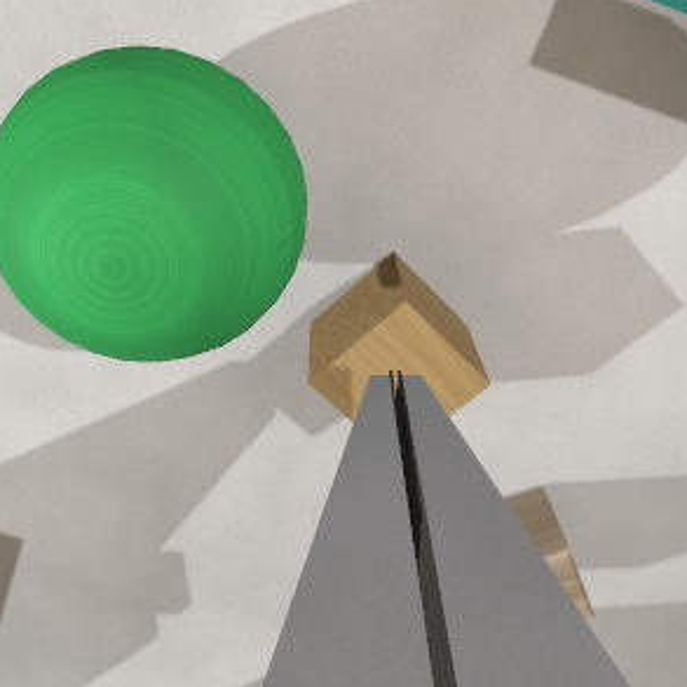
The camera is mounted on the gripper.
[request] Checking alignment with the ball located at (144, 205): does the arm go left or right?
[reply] Left.
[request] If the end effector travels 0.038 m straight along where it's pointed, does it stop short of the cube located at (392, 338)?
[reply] No.
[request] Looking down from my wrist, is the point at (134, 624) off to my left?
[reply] Yes.
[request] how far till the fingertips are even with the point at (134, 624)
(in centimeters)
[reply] 3.9 cm.
